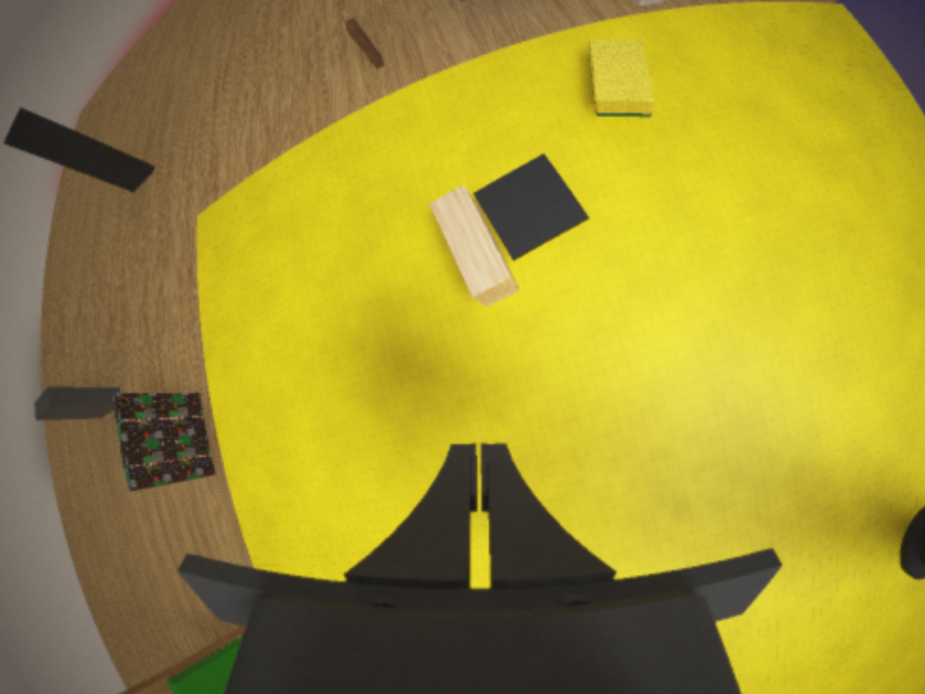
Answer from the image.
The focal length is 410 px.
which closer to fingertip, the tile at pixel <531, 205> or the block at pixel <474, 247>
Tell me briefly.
The block is the nearer one.
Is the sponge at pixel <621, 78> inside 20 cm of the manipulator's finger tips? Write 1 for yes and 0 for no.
0
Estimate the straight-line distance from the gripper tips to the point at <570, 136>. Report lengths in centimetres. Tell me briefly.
Something like 37.1 cm.
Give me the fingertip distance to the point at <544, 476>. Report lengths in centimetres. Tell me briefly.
approx 26.3 cm
